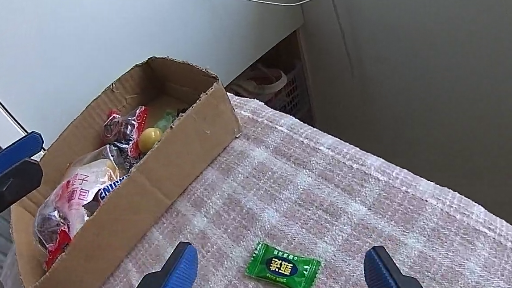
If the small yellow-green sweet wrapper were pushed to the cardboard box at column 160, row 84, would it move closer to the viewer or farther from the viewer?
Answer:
farther
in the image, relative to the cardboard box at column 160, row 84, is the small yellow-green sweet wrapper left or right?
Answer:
right
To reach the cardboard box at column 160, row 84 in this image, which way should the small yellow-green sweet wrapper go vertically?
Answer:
up
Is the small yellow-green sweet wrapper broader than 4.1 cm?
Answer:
no
